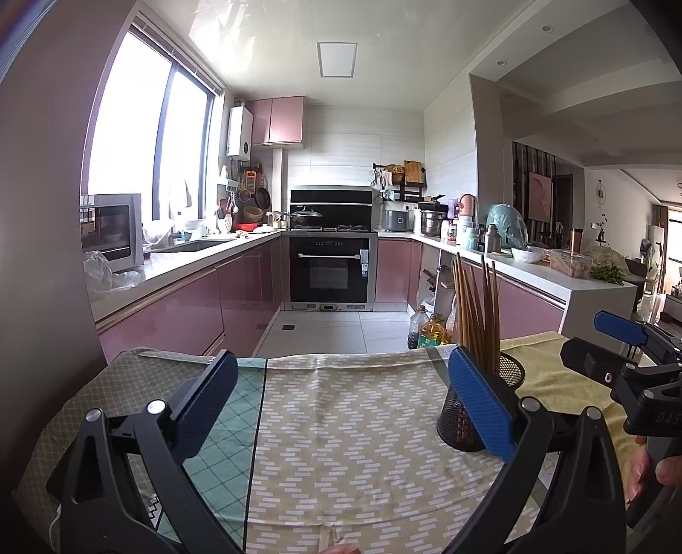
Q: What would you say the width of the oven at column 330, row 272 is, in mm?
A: Maybe 862 mm.
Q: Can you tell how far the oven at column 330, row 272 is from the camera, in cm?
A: I'd estimate 249.3 cm.
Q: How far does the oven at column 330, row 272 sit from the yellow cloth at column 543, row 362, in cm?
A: 218.7 cm
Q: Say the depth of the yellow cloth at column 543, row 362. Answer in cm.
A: Its depth is about 37.4 cm.
